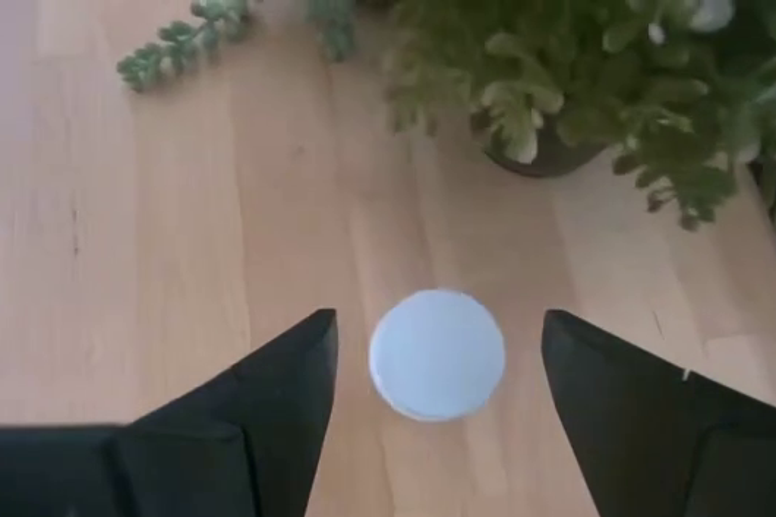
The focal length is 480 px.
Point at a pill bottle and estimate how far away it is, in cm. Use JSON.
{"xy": [437, 353], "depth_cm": 13.0}
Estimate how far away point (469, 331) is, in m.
0.132
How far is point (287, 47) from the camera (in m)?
0.236
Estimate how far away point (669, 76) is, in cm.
8.3
